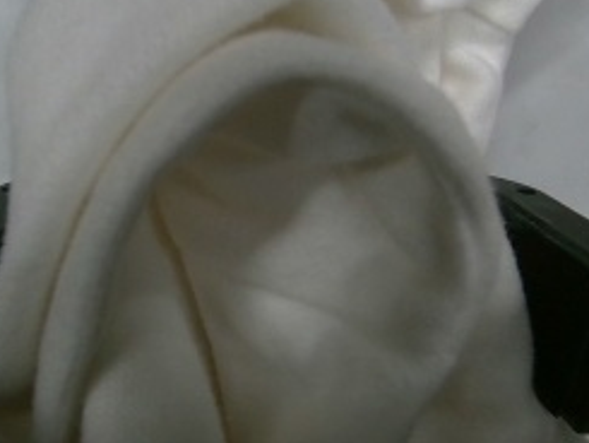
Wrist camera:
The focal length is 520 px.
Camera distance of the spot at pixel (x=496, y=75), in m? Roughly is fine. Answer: 0.08 meters.
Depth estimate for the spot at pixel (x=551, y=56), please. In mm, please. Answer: 113 millimeters.
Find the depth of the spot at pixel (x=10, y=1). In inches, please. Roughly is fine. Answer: 4 inches.
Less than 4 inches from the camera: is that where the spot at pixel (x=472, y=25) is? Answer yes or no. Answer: Yes.
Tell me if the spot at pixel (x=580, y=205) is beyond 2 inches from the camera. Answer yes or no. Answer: Yes.
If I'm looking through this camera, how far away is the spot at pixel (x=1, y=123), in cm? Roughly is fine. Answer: 11 centimeters.
